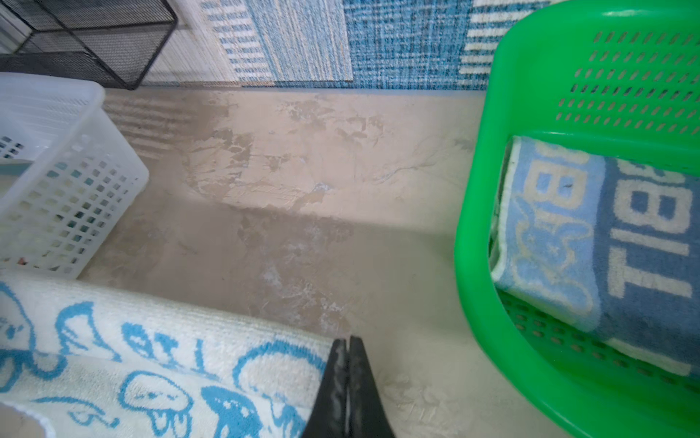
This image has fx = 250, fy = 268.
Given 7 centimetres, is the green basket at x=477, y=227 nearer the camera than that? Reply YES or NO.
NO
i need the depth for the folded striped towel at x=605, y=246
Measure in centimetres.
Around 17.5 centimetres.
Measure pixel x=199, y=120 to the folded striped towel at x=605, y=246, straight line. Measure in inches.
My estimate is 18.7 inches.
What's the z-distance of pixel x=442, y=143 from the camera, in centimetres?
Maybe 27.1 centimetres.
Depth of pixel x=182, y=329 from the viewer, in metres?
0.117 metres from the camera.
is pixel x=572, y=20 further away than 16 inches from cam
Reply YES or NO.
NO
